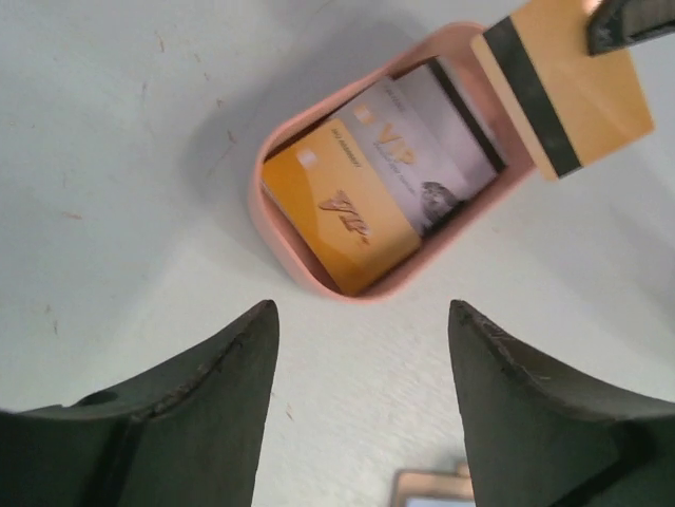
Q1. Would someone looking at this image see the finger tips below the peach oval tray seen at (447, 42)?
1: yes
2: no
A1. 1

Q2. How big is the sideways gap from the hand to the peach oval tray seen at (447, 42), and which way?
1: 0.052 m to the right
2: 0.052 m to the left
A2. 1

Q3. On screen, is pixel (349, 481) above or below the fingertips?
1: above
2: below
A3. 2

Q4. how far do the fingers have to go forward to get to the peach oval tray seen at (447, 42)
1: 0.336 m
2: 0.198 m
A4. 2

